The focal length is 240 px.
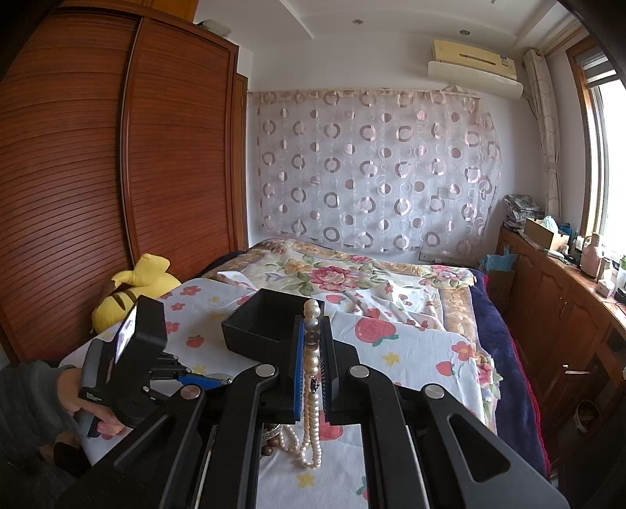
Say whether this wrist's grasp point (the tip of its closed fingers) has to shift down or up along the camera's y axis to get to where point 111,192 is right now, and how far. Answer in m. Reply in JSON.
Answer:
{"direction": "up", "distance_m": 0.323}

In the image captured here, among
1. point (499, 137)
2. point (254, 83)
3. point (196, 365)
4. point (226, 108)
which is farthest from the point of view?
point (254, 83)

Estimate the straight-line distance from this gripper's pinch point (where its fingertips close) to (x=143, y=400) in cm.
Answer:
19.0

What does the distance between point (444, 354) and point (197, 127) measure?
4.509ft

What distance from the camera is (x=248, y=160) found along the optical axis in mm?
2278

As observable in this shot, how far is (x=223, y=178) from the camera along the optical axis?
4.334 ft

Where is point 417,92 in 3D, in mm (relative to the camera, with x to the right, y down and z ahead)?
(902, -1465, 1534)

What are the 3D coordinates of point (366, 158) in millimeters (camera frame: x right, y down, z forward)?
(469, -914, 1922)

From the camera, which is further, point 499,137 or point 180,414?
point 499,137

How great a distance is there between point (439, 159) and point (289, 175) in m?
1.397

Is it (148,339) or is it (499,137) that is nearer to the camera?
(148,339)

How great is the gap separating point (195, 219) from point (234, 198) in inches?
13.86

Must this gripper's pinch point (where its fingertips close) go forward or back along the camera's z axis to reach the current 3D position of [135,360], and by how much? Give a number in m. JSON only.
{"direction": "forward", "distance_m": 0.019}

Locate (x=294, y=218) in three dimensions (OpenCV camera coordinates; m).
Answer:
(-0.174, -0.447, 2.353)

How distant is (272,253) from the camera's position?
4.672ft

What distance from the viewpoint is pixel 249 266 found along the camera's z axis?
1.253 meters

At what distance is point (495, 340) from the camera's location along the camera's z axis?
2.349 feet

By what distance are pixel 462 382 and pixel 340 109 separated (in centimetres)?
218.5

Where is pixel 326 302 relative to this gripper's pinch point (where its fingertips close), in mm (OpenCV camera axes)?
(60, 126, 884)

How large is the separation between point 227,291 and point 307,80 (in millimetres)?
2212

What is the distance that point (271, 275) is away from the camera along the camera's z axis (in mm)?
1217

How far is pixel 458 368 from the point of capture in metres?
0.317

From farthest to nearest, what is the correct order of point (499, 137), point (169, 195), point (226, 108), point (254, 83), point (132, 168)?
point (254, 83) > point (499, 137) > point (226, 108) > point (169, 195) > point (132, 168)

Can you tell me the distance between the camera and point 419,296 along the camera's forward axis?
1.070 metres

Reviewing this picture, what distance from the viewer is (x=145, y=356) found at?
0.154m

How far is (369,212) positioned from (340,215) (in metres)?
0.263

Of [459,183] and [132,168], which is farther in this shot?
[459,183]
